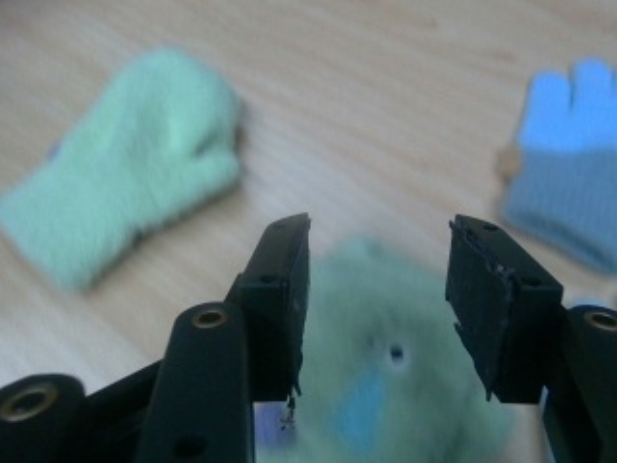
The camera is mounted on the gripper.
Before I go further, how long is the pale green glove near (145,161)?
11.0 cm.

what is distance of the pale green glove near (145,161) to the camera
17.7 cm.

